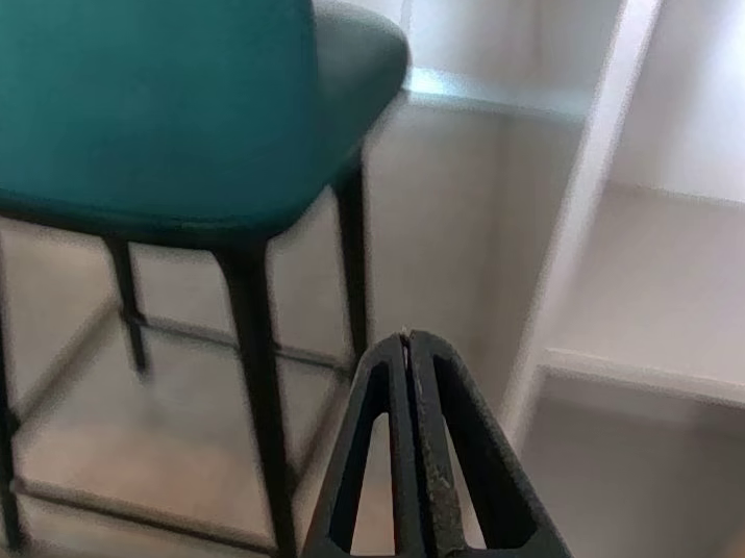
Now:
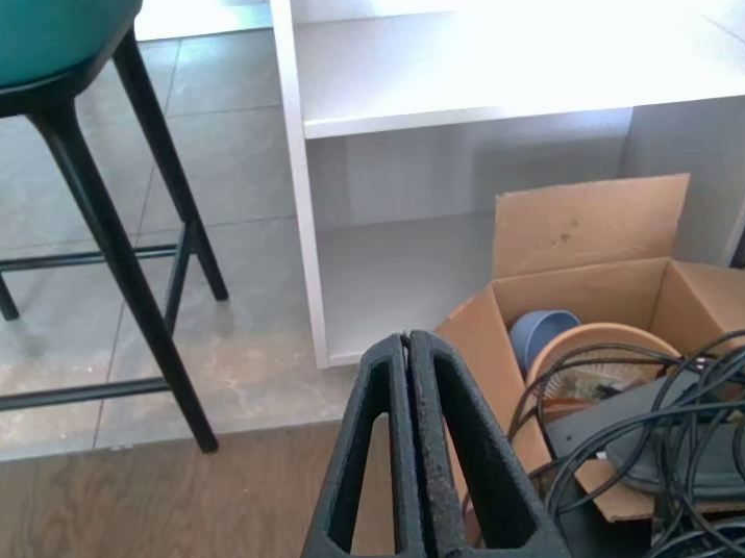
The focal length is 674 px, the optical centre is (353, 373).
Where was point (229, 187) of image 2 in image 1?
[409, 284]
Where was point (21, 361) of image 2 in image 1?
[136, 429]
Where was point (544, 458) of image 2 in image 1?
out of view
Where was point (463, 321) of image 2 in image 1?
out of view
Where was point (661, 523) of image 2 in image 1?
out of view
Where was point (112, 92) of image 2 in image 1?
hidden
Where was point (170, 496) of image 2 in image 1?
out of view
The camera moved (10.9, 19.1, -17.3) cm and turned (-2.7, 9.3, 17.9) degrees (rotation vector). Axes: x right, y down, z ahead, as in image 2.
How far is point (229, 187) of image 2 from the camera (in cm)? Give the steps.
In image 1: (409, 284)
Lens distortion: small
Corrected for the turn = (409, 284) rotated by (2.7, -9.3, -17.9) degrees = (266, 256)
Disparity in y = 256 - 187 = 69 px
Pixels from centre = 256 - 373 = -117 px
Depth = (focal length × move down - pixels from centre × move ahead) / disparity = (674 × 19.1 - (-117) × (-17.3)) / 69 = (12873.4 - 2024.1) / 69 = 10849.3 / 69 = 157.2 cm
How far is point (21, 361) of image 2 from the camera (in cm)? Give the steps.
In image 1: (136, 429)
Lens distortion: small
Corrected for the turn = (136, 429) rotated by (2.7, -9.3, -17.9) degrees = (36, 486)
Disparity in y = 486 - 361 = 125 px
Pixels from centre = 486 - 373 = 113 px
Depth = (focal length × move down - pixels from centre × move ahead) / disparity = (674 × 19.1 - 113 × (-17.3)) / 125 = (12873.4 - (-1954.9)) / 125 = 14828.3 / 125 = 118.6 cm
